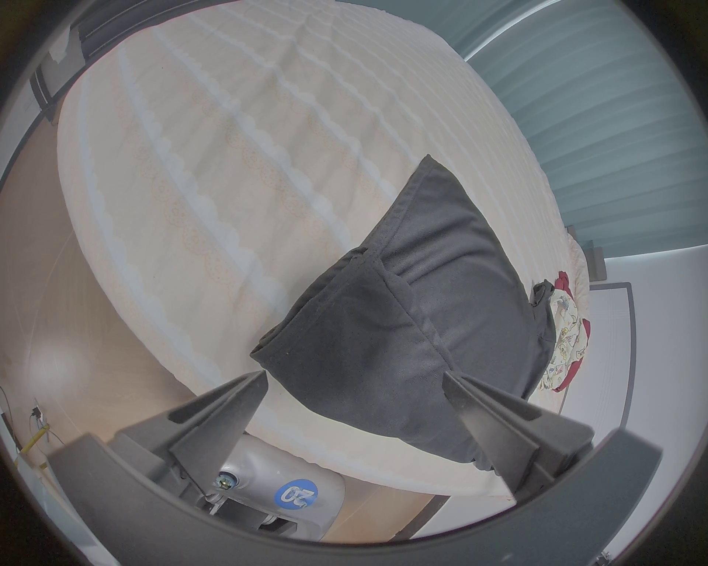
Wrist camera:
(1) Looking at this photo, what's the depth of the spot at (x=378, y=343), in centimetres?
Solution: The camera is 16.3 cm from the spot at (x=378, y=343).
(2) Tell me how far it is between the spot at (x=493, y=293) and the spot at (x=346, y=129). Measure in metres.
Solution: Best guess: 0.299 m.
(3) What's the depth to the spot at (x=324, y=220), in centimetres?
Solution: Estimated at 15.8 cm.
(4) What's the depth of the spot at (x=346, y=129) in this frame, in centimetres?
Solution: About 17.5 cm from the camera.
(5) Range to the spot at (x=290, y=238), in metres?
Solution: Looks like 0.144 m.
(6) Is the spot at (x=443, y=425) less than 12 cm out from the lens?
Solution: No
